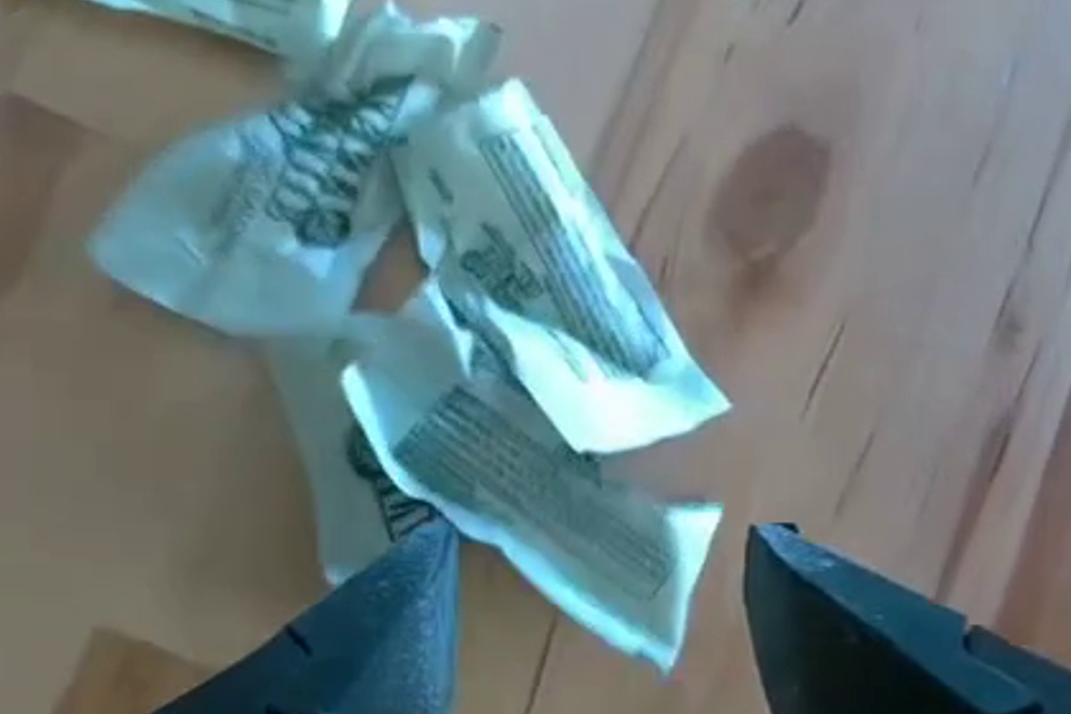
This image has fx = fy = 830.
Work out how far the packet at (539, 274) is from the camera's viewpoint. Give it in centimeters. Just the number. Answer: 12
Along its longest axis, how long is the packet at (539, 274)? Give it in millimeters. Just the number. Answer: 58
